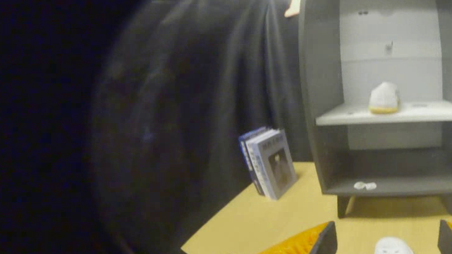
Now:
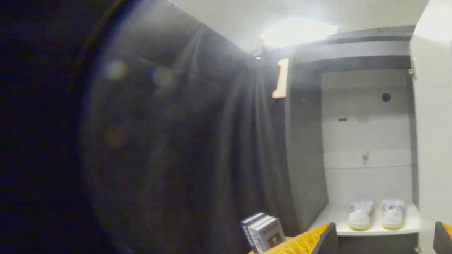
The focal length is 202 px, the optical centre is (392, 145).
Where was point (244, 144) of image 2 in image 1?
[252, 63]
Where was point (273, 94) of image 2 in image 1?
[286, 13]
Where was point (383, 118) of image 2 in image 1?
[408, 13]
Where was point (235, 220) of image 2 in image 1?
[237, 145]
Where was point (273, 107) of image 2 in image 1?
[285, 24]
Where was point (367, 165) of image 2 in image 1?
[390, 56]
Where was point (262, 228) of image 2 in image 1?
[263, 141]
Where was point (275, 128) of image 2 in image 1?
[285, 44]
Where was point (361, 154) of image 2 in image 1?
[384, 44]
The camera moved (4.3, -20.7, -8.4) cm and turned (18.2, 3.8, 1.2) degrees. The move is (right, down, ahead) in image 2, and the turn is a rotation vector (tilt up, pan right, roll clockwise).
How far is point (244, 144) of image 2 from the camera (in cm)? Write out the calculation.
Match in image 1: (252, 63)
Lens distortion: too large to triangulate
Estimated depth ≈ 93.8 cm
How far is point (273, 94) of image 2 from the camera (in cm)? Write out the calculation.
Match in image 1: (286, 13)
Lens distortion: too large to triangulate
Estimated depth ≈ 104.8 cm
